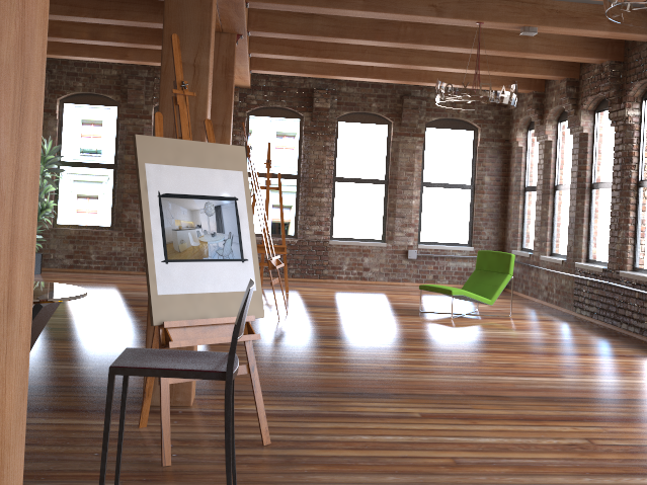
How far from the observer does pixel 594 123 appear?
37.7 feet

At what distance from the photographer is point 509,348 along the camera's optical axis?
8.42 m

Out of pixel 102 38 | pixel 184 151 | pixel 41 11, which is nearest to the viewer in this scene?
pixel 41 11

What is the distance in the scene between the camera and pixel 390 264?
14.9m

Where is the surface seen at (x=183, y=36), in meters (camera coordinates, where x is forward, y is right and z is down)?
(5.44, -0.84, -1.24)

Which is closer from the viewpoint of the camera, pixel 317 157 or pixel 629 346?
pixel 629 346

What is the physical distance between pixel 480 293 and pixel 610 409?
202 inches

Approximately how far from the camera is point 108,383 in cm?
292

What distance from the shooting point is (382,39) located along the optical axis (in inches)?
391

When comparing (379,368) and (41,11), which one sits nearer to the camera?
(41,11)

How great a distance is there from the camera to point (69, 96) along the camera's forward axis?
47.8ft

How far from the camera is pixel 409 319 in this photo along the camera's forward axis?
33.9 feet

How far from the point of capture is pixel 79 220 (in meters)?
14.7

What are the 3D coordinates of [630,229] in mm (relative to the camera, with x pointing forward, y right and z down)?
(10102, 3532, -148)

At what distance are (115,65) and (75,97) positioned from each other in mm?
843

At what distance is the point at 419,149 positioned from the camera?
588 inches

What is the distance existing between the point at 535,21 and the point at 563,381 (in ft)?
12.0

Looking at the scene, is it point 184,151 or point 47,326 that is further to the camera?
point 47,326

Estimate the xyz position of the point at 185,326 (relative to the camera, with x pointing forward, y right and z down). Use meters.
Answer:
(4.53, -0.68, 0.41)

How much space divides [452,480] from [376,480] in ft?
1.19

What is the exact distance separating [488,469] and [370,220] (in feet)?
35.1

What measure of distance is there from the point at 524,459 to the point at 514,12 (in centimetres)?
521

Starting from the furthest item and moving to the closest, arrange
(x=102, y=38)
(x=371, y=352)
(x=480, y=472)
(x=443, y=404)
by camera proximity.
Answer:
1. (x=102, y=38)
2. (x=371, y=352)
3. (x=443, y=404)
4. (x=480, y=472)
